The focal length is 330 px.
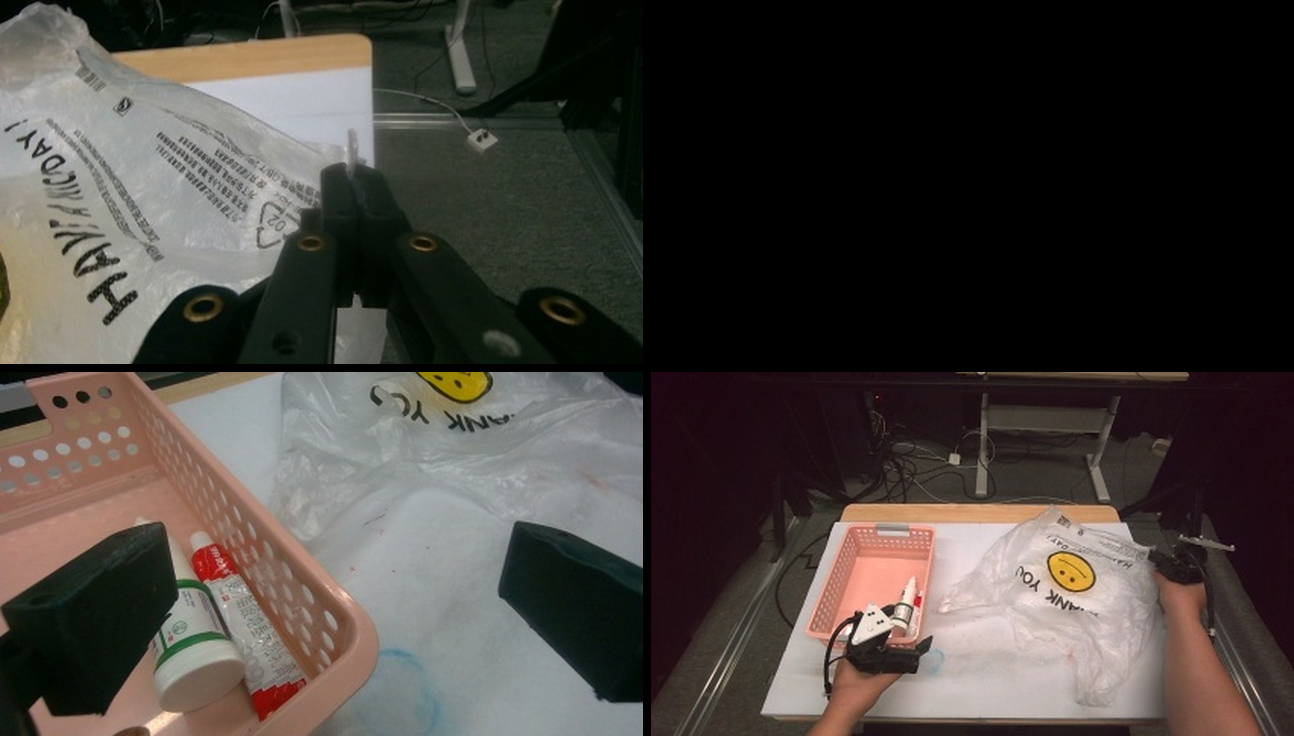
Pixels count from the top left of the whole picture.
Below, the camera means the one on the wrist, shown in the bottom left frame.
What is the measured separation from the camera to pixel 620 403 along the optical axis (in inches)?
15.46

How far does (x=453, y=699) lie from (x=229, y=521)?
15.4 cm

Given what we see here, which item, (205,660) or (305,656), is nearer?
(205,660)

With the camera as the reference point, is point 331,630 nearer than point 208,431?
Yes

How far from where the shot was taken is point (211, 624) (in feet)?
0.539

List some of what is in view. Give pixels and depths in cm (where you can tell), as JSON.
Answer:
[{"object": "pink basket", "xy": [345, 635], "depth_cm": 12.0}, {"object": "red-and-white tube", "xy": [247, 637], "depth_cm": 18.0}, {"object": "white table cover", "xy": [455, 547], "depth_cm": 24.3}, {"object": "green band", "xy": [189, 648]}]

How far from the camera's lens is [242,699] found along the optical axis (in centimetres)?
17.2

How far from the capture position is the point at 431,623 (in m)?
0.204

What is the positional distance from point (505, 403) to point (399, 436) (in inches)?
6.32

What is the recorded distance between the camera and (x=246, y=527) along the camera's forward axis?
162mm

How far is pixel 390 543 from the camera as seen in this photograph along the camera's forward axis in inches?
9.66

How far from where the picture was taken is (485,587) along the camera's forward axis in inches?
8.68

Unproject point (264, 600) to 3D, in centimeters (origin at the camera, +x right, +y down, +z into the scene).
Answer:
(-3.3, 2.7, 19.2)

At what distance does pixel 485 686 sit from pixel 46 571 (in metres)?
0.287

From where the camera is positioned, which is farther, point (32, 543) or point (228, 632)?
point (32, 543)

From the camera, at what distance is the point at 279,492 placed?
27.8 centimetres

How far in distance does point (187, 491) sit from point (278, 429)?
0.147 meters

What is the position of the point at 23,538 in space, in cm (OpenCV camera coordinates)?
(-22.0, -1.2, 24.0)
